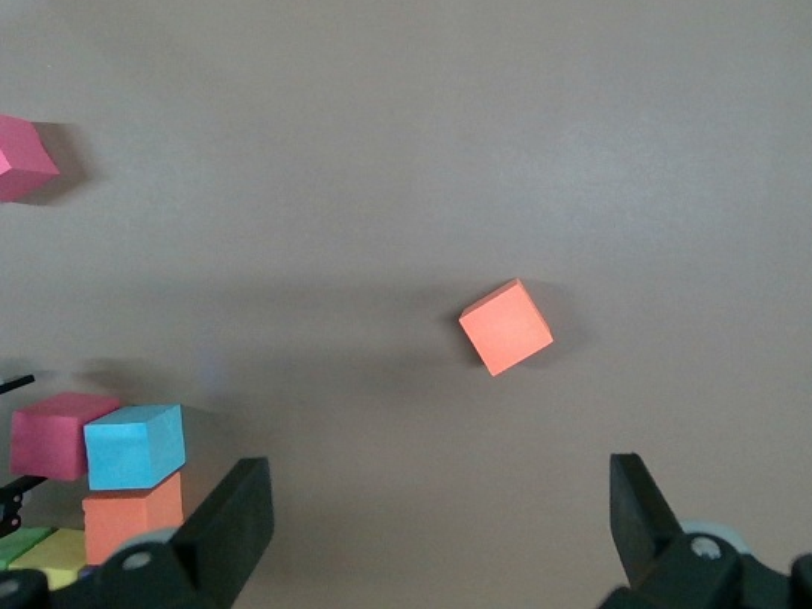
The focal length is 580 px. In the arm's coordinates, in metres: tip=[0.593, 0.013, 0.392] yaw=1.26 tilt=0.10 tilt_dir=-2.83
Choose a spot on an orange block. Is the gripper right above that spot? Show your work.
Orange block: pixel (504, 325)
Where the gripper would land: (488, 309)
Gap right in the picture ≈ 0.014 m
Gap up in the picture ≈ -0.013 m
Picture right, in the arm's axes = (cos(yaw), sin(yaw)) = (cos(1.26), sin(1.26)) = (0.306, 0.952)
Picture up, in the arm's axes = (-sin(yaw), cos(yaw)) = (-0.952, 0.306)
Move = gap right × picture right + gap up × picture up = 0.014 × (0.306, 0.952) + (-0.013) × (-0.952, 0.306) = (0.017, 0.009) m
Target = tip + move = (0.593, 0.013) + (0.017, 0.009) = (0.610, 0.022) m
Length of the move = √(0.017² + 0.009²) = 0.019 m
Lined up (within 0.02 m)? 0.019 < 0.02, so yes
